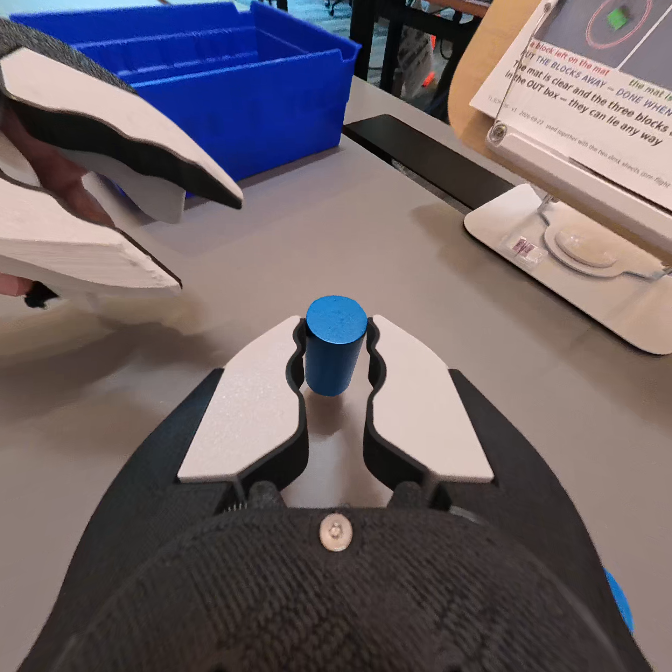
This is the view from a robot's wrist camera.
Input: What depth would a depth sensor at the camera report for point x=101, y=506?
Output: Looking through the camera, point x=101, y=506 is about 2.3 in away.
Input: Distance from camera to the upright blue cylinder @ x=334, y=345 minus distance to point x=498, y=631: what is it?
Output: Measured from the camera, the upright blue cylinder @ x=334, y=345 sits behind point x=498, y=631 by 3.4 in.
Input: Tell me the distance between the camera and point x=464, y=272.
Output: By my estimate, point x=464, y=272 is 11.2 in from the camera.
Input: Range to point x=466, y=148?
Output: The estimated depth of point x=466, y=148 from the camera is 16.8 in.
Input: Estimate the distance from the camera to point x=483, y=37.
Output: The scene depth at point x=483, y=37 is 8.8 in.
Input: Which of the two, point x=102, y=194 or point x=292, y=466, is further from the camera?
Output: Of point x=102, y=194 and point x=292, y=466, the one with the larger depth is point x=102, y=194.
